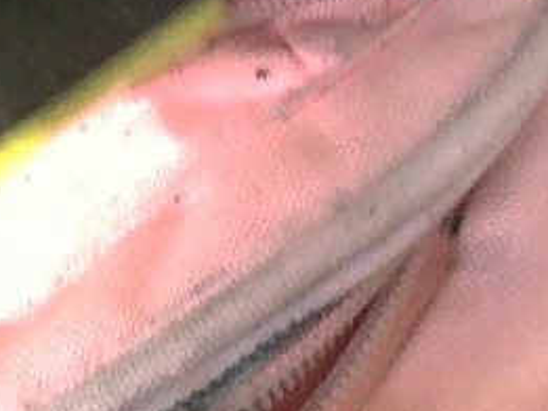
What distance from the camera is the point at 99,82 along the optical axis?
0.219ft

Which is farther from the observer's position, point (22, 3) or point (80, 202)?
point (80, 202)

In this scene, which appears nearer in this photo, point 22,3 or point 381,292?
point 22,3

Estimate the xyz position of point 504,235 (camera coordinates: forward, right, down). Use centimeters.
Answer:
(9.9, 2.6, 0.4)

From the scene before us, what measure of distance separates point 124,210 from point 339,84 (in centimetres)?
2.9

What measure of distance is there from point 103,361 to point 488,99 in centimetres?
5.1

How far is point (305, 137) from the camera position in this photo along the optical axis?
0.306ft

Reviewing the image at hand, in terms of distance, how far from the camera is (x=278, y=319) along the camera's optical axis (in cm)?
8.7

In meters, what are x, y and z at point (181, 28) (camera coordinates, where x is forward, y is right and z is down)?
(0.067, -0.008, -0.014)

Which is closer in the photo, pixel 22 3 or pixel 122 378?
pixel 22 3

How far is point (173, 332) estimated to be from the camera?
0.08 meters

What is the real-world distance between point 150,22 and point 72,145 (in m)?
0.03

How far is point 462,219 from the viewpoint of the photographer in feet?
0.33

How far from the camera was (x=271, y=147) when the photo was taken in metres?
0.09

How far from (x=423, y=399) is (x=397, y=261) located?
0.051ft

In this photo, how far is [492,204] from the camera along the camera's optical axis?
0.10 metres

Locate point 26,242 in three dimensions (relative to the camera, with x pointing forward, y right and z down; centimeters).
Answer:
(9.0, -2.8, 0.4)

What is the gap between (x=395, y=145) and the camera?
0.304ft

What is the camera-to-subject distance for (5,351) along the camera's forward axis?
0.09 metres
